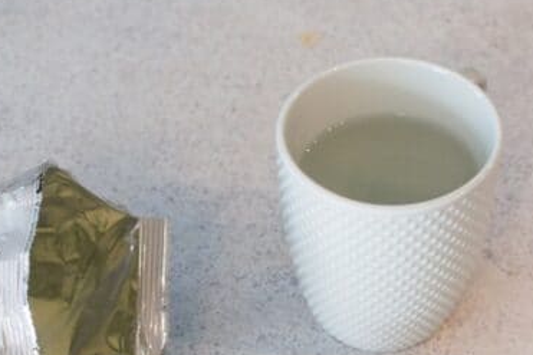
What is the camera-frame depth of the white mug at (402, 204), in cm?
55.0
